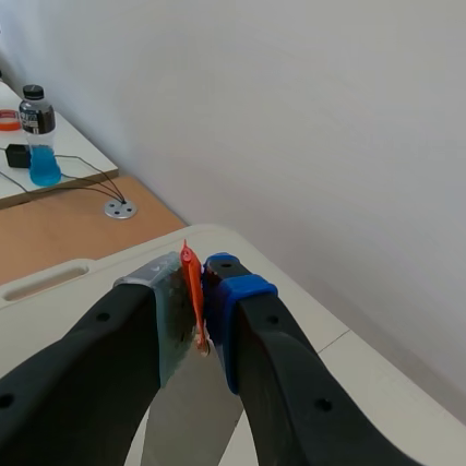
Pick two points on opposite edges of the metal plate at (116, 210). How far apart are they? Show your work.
Actual size: about 7.3 cm
Edges: (104, 209), (136, 209)
Size in pixels = 136 - 104 = 32 px
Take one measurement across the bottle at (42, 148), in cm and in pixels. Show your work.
Actual size: about 22.2 cm
Edges: (31, 85), (49, 185)
Size in pixels = sqrt((49 - 31)^2 + (185 - 85)^2) = 102 px
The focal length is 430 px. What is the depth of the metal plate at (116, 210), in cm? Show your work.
Depth = focal length * actual size / size in pixels = 430 * 7.3 / 32 = 98.1 cm
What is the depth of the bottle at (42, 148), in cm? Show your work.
Depth = focal length * actual size / size in pixels = 430 * 22.2 / 102 = 93.6 cm
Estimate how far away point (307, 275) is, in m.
0.76
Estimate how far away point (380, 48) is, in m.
0.52
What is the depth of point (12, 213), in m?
0.91
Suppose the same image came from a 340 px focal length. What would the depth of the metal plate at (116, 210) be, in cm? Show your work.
Depth = focal length * actual size / size in pixels = 340 * 7.3 / 32 = 77.6 cm
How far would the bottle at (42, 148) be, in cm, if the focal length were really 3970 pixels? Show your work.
Depth = focal length * actual size / size in pixels = 3970 * 22.2 / 102 = 864.1 cm
